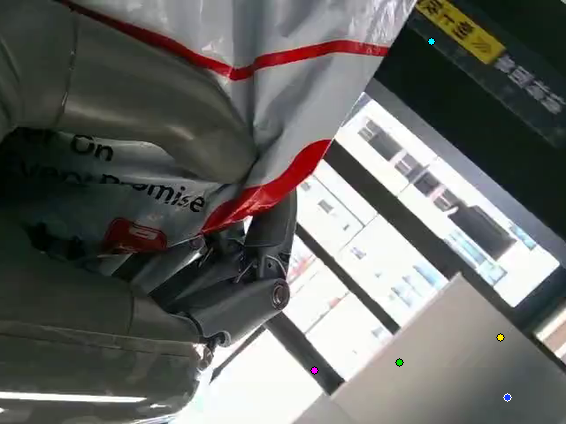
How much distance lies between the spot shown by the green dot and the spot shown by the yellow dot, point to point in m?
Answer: About 0.60 metres.
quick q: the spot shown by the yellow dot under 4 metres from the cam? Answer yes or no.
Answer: Yes.
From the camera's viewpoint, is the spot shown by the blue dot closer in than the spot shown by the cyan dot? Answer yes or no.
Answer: No.
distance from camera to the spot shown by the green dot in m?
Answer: About 2.29 metres.
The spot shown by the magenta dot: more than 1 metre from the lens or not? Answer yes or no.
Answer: Yes.
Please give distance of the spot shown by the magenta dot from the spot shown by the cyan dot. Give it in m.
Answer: About 2.66 metres.
